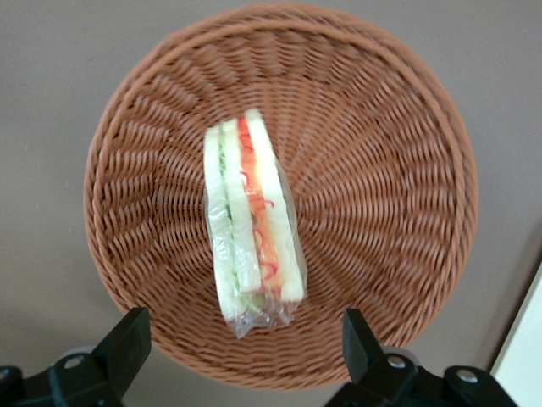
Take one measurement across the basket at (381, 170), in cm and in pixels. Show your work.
Physical span ≈ 28.9 cm
Edge pixels: (144, 58), (419, 333)
Apparent span = √((419 − 144)² + (333 − 58)²) = 389 px
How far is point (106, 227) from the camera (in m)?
0.253
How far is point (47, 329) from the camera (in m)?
0.320
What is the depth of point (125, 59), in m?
0.276
